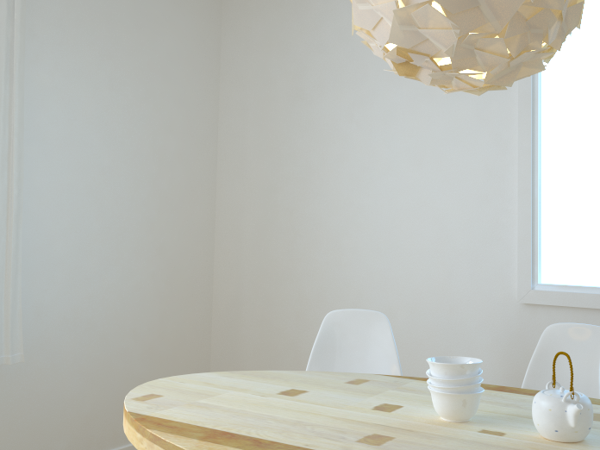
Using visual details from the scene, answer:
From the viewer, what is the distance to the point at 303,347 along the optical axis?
4.26m

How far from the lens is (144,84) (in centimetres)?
412

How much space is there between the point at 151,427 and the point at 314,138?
8.23ft

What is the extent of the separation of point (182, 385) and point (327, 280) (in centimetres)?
180

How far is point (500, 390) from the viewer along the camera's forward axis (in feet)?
8.02

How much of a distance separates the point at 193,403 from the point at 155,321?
207 cm

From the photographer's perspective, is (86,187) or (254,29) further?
(254,29)

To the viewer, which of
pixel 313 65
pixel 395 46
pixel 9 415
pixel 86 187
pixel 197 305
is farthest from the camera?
pixel 197 305

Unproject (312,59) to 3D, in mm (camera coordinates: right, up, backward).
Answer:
(70, 936, -4250)

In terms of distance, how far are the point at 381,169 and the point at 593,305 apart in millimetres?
1264

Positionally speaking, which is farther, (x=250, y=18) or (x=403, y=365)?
(x=250, y=18)

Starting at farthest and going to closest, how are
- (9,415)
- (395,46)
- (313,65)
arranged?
(313,65) → (9,415) → (395,46)

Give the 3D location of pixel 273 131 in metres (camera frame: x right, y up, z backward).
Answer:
(-0.15, 0.54, -4.40)

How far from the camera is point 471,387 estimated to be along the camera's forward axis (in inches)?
79.5

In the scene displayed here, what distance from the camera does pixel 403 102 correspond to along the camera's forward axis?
3928mm

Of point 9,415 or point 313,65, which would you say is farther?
point 313,65

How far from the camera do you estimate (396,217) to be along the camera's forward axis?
3.94 metres

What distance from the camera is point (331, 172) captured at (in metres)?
4.17

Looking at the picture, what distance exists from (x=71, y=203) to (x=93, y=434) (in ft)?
3.79

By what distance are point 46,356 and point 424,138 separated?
211cm

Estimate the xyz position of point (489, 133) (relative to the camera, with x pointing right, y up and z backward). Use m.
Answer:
(0.92, 0.45, -3.66)

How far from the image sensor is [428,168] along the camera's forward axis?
384 cm

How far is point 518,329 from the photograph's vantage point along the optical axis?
358cm
